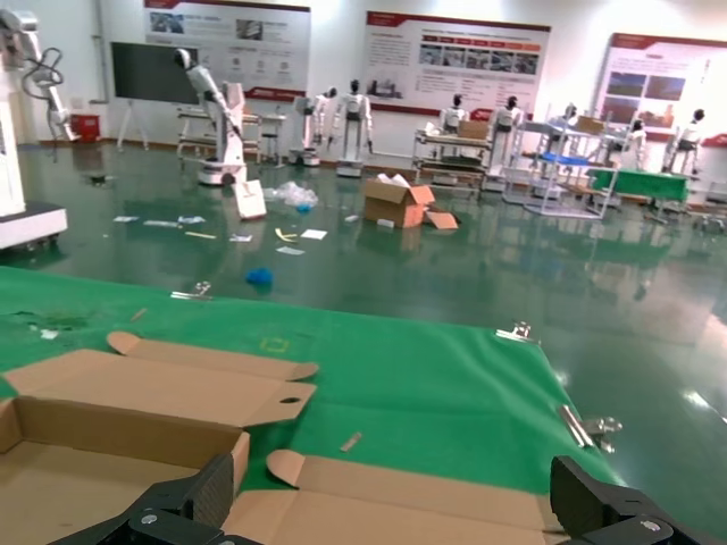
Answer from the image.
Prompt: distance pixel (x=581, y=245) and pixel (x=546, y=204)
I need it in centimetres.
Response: roughly 151.8 centimetres

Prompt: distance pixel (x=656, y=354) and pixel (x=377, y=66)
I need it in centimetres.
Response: roughly 542.1 centimetres

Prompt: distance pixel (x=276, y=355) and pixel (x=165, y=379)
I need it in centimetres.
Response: roughly 16.1 centimetres

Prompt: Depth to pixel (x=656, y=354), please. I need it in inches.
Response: roughly 92.3 inches

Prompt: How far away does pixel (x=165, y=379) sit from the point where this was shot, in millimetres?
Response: roughly 552 millimetres

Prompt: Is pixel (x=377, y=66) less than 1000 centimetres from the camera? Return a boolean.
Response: true

